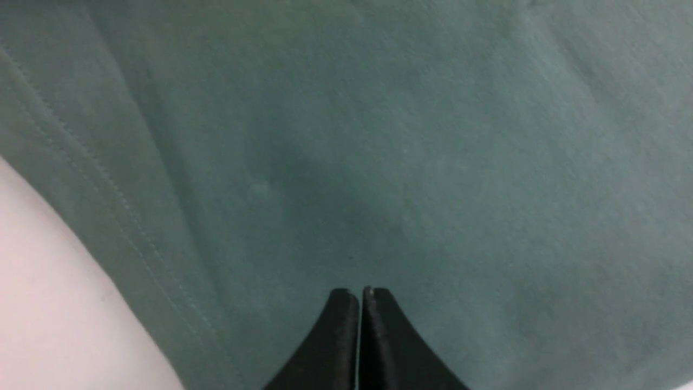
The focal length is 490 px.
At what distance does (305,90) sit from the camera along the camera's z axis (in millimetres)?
152

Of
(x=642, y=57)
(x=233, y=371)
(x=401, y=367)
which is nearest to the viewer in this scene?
(x=401, y=367)

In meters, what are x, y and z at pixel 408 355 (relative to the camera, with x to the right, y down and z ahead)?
(0.010, 0.026, 0.084)

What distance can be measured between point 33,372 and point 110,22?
0.414 ft

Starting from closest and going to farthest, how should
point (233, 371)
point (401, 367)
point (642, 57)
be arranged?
point (401, 367)
point (642, 57)
point (233, 371)

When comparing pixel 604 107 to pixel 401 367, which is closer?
pixel 401 367

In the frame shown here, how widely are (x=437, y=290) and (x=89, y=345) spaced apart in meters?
0.12

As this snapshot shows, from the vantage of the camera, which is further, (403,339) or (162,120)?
(162,120)

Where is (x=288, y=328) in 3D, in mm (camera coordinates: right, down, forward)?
(-20, 43, 166)

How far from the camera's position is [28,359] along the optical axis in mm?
175

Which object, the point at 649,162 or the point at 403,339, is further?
the point at 649,162

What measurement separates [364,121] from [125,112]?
76mm

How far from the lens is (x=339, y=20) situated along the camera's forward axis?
0.473ft

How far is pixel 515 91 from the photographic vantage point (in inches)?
5.92

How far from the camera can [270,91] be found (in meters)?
0.15

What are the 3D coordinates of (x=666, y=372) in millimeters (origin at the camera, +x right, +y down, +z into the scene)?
(104, 56, 161)

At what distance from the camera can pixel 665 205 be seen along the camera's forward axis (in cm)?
15.4

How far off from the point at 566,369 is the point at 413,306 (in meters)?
0.06

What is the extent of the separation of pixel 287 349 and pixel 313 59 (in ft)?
0.31

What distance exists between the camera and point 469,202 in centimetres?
15.8

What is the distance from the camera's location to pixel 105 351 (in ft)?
0.57

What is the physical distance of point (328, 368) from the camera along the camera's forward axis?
0.08 metres

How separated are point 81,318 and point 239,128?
0.09 metres
